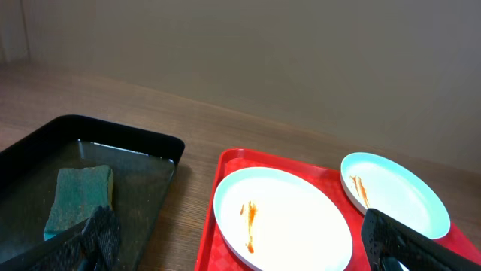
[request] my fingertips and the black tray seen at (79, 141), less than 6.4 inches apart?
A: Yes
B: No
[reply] B
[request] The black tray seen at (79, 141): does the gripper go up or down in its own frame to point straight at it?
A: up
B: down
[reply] B
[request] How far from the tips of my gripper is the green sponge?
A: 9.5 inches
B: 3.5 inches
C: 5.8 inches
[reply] A
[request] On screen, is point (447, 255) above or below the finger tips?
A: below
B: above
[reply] A
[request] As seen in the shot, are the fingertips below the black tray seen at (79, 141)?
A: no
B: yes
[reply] B
